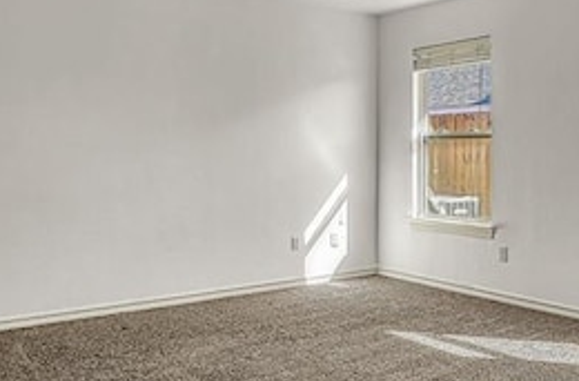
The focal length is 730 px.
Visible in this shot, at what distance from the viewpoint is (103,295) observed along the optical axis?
5.29 metres

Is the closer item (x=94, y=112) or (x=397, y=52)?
(x=94, y=112)

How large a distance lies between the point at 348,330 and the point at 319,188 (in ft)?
6.05

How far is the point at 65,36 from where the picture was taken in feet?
16.6

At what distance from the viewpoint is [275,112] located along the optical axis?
5973mm

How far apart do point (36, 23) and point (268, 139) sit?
6.29ft

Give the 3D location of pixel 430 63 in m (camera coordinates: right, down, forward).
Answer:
(1.19, -1.07, 6.01)

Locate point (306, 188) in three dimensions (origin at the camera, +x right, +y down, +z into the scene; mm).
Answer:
(157, -27, 6178)

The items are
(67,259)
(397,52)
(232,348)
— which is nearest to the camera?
(232,348)

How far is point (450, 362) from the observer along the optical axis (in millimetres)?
3944

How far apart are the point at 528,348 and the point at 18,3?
12.6ft

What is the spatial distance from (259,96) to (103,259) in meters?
1.71

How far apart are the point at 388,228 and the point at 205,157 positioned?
1851 millimetres

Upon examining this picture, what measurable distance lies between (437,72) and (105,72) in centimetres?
265

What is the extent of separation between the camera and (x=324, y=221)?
6.31 metres

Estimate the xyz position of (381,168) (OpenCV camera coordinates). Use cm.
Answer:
(85, -21, 659)

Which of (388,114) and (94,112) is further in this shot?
(388,114)

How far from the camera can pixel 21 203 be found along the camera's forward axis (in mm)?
4963

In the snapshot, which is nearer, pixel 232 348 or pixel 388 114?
pixel 232 348

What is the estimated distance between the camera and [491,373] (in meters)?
3.73

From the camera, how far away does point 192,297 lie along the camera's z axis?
564 centimetres

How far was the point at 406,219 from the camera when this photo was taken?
6.33 m

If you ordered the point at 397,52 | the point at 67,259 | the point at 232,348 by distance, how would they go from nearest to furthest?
the point at 232,348
the point at 67,259
the point at 397,52
